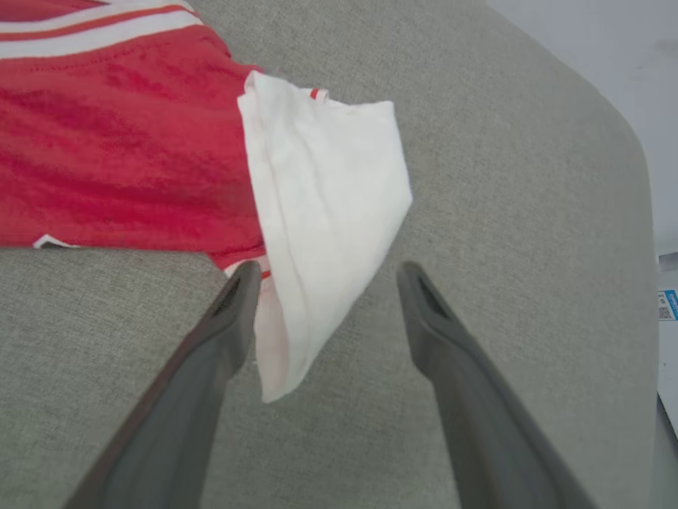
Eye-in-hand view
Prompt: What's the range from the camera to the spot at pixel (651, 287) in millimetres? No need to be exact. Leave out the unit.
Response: 313

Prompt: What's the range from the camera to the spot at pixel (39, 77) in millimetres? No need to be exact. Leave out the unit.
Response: 120

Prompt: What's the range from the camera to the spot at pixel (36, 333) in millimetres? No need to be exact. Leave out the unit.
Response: 127

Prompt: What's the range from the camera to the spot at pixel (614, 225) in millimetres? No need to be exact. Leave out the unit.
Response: 300

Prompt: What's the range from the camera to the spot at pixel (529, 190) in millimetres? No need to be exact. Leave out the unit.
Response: 256

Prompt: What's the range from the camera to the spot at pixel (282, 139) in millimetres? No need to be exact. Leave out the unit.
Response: 125

